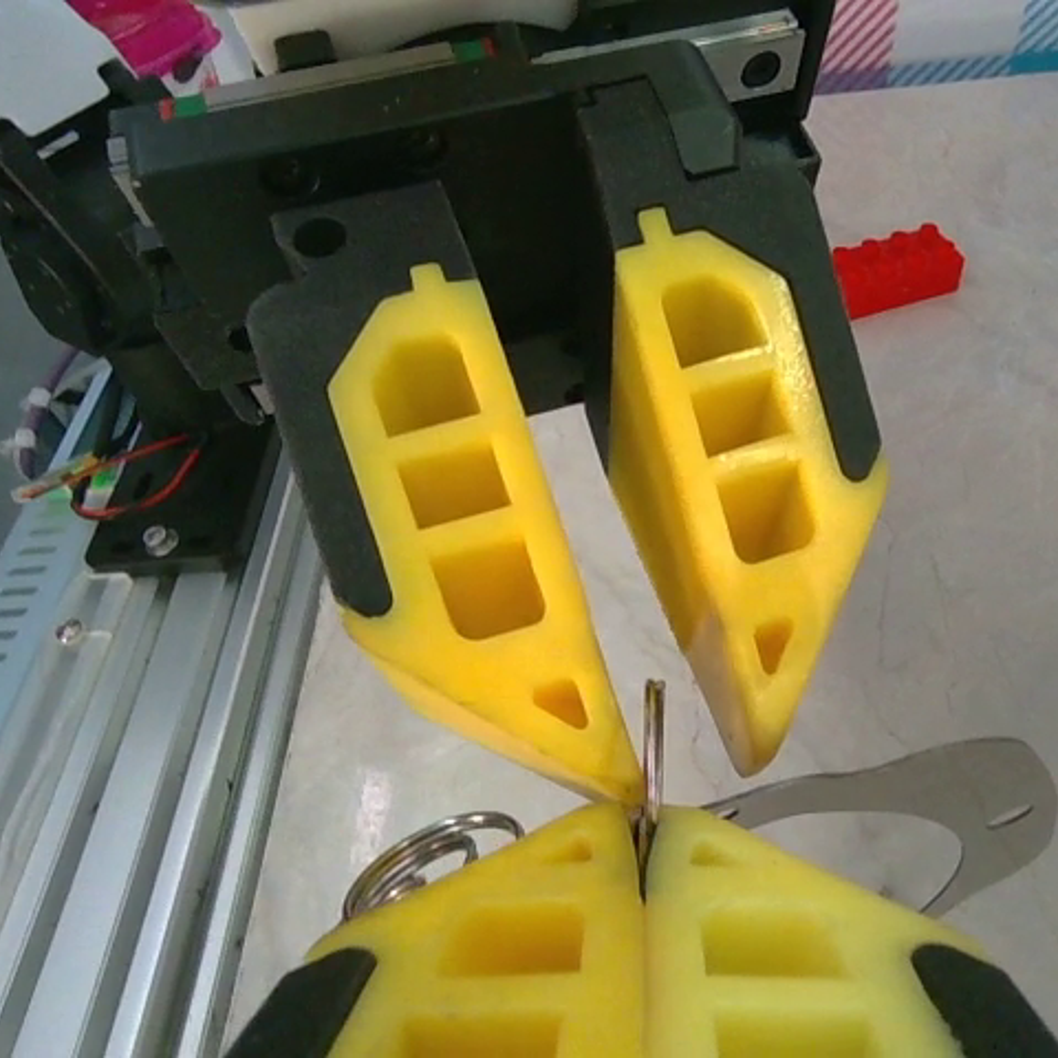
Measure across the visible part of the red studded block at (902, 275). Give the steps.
Physical span ~ 3.5 cm
Edge pixels: (891, 235), (910, 302)
Apparent span = sqrt((910 - 891)**2 + (302 - 235)**2) = 70 px
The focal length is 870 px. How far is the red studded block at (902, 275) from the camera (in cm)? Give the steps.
Depth = focal length * physical span / apparent span = 870 * 3.5 / 70 = 43.5 cm
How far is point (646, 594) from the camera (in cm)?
34.1
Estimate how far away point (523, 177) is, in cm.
11.4
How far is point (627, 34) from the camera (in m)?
0.126
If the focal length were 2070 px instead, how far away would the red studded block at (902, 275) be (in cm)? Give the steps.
Depth = focal length * physical span / apparent span = 2070 * 3.5 / 70 = 103.5 cm
